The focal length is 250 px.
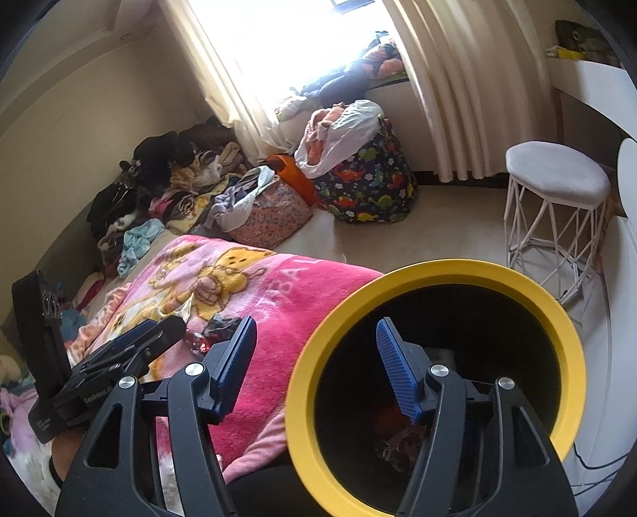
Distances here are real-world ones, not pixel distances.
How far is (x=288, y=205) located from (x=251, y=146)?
63.7 cm

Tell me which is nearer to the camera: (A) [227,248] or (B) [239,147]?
(A) [227,248]

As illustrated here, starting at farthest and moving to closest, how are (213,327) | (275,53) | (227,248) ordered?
1. (275,53)
2. (227,248)
3. (213,327)

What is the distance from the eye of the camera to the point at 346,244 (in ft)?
4.099

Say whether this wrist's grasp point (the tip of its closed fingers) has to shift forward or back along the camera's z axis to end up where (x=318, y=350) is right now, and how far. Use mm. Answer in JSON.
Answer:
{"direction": "forward", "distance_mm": 101}

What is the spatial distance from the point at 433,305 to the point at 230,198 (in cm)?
145.1

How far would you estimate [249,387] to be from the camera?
0.837 ft

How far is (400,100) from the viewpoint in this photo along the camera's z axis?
3.312ft

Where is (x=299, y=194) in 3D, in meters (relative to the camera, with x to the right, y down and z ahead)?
(-0.119, -0.460, 1.653)

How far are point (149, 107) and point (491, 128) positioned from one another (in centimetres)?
290.1

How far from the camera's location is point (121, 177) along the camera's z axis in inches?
62.50

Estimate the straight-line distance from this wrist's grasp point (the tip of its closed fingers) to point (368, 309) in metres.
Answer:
0.138

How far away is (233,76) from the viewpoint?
4.164ft

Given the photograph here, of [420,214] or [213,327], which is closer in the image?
[213,327]

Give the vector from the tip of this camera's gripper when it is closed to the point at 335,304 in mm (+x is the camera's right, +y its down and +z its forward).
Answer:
(22, 19, 181)

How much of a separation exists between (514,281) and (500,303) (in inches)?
1.17

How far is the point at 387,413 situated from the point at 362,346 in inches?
5.65

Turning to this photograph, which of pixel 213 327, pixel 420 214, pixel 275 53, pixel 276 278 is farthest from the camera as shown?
pixel 275 53

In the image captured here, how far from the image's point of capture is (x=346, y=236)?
1301mm

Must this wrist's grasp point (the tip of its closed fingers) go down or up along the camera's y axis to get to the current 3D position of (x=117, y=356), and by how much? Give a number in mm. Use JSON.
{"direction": "down", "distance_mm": 22}

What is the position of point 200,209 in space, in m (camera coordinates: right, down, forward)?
(-0.847, -0.373, 1.614)

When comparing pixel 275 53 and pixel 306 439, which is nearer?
pixel 306 439

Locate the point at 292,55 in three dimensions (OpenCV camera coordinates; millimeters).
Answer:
(-196, -1661, 1445)

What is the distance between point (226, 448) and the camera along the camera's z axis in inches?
7.93

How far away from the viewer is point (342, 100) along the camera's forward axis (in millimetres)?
1151

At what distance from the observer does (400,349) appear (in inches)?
3.71

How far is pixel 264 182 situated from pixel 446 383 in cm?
152.3
